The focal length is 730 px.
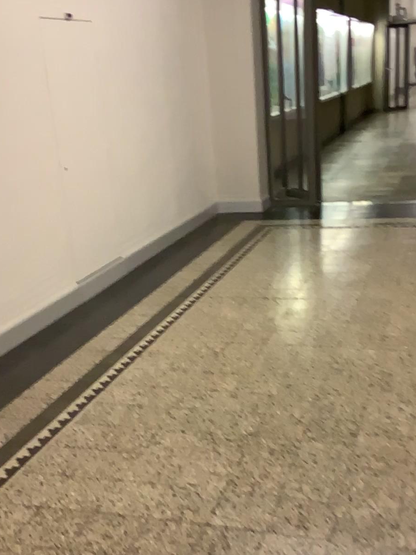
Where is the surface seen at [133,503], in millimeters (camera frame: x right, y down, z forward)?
(-253, 768, 2469)

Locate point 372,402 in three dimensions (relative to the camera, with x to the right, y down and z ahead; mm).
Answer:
(696, 529, 3070)

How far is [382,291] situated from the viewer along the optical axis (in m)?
4.47

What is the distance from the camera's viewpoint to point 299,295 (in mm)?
4502

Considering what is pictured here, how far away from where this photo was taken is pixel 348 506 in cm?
235

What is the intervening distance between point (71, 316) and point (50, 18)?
5.96 feet

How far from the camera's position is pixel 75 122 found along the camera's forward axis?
16.0ft

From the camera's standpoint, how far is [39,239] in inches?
176

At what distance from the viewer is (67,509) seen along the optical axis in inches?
96.7

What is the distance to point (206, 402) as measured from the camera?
3.19 meters

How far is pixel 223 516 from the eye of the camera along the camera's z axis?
2349 mm

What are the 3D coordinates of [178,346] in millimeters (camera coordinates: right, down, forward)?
(-154, 366, 3836)

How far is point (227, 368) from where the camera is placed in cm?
353
